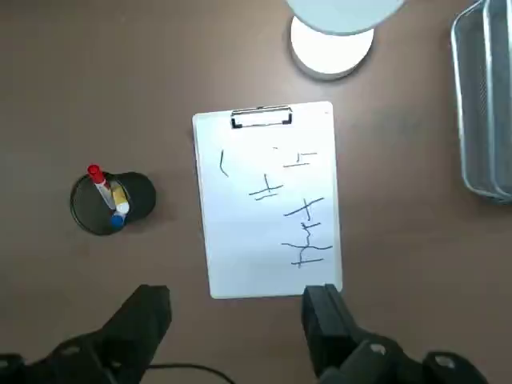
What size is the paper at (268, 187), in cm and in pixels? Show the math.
Physical size ~ 27.7 cm
Endpoints: (263, 126), (278, 295)
Apparent size = sqrt((278 - 263)**2 + (295 - 126)**2) = 170 px
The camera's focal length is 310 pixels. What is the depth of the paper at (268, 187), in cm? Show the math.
Distance from the camera = focal length * physical size / apparent size = 310 * 27.7 / 170 = 50.5 cm
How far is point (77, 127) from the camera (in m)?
0.511
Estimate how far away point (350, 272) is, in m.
0.504
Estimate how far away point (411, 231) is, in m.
0.490
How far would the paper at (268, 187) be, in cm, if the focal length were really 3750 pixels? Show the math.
Distance from the camera = focal length * physical size / apparent size = 3750 * 27.7 / 170 = 611.0 cm
